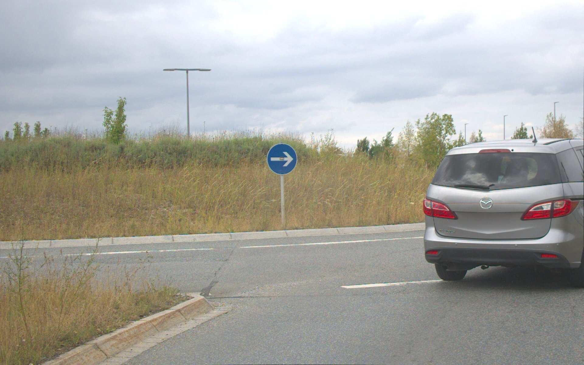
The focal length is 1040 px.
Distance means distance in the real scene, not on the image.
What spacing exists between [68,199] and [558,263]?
13.3 meters

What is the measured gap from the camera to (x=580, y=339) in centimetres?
846

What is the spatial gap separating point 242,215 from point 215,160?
483cm

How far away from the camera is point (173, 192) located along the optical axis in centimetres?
2201

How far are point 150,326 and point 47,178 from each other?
1500 cm

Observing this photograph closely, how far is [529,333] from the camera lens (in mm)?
8640

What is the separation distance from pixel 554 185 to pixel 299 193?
12.1 m

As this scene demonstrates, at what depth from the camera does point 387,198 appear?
2250 cm

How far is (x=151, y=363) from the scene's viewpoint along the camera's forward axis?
25.2 ft

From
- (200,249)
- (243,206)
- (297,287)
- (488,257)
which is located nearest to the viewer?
(488,257)

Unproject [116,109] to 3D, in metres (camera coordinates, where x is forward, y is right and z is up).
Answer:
(28.48, -4.75, 1.87)

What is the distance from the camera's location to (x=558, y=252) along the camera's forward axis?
1038cm

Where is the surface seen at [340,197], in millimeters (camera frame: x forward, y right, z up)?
(22484, 1083, -411)

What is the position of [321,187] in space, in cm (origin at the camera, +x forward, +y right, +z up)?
(2304, 69, -19)

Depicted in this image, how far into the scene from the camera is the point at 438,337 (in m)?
8.61

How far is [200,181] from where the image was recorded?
881 inches

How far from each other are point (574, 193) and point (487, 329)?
86.4 inches

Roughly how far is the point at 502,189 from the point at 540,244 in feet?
2.27

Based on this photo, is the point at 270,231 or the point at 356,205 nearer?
the point at 270,231

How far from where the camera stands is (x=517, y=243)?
10.6 m

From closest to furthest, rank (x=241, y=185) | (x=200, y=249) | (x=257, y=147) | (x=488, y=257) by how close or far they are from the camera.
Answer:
(x=488, y=257) < (x=200, y=249) < (x=241, y=185) < (x=257, y=147)

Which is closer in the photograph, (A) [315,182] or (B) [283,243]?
(B) [283,243]

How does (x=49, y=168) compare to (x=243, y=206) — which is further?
(x=49, y=168)
